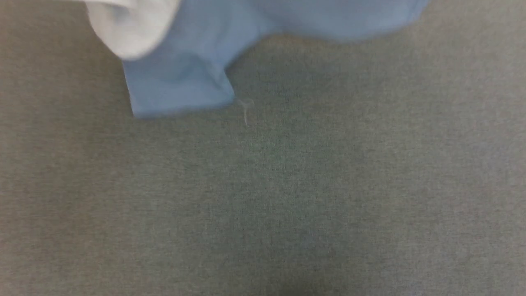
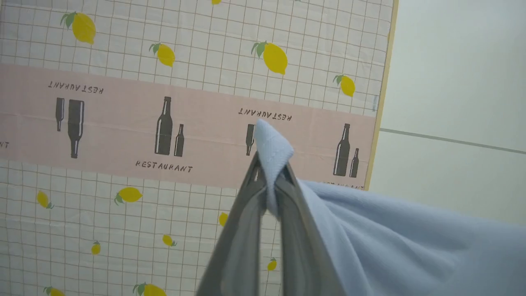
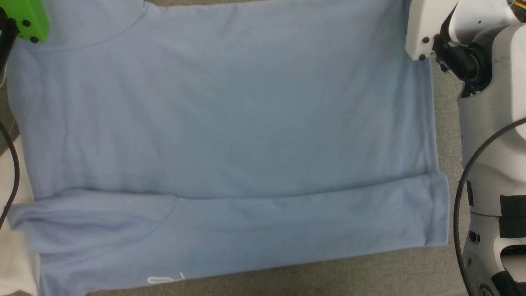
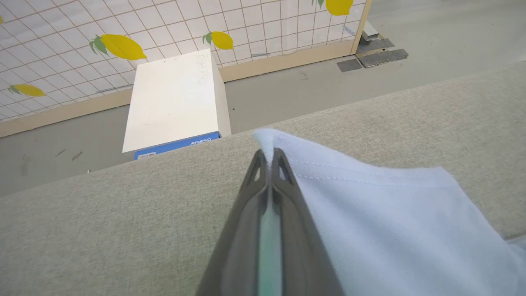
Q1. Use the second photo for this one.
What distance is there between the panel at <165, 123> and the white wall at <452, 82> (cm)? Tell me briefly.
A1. About 122.0 centimeters, straight-line.

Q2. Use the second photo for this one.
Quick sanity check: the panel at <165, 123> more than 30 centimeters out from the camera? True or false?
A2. True

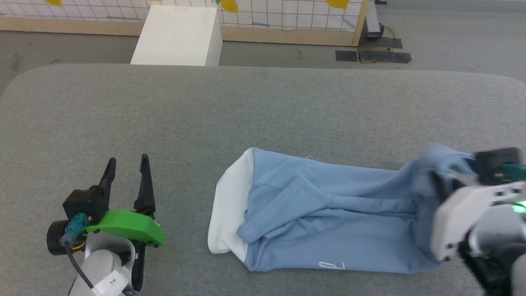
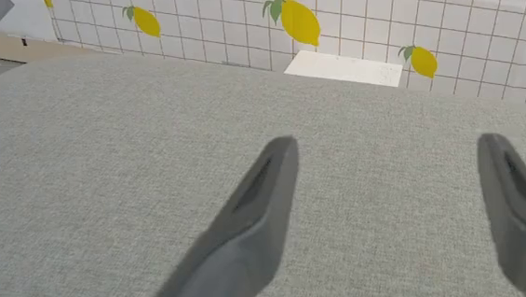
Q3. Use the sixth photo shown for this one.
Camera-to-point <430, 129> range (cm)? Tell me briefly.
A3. Roughly 33.2 centimeters.

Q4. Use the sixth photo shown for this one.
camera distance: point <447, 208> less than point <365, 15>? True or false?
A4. True

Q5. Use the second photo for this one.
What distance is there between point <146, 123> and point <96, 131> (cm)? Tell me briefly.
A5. About 16.7 centimeters, straight-line.

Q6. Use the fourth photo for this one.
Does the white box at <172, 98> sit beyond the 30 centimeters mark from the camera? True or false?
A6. True

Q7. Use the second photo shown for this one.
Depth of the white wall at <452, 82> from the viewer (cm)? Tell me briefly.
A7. 87.9 centimeters from the camera.

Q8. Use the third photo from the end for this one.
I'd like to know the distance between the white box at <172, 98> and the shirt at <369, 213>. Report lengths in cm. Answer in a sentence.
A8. My estimate is 50.1 centimeters.

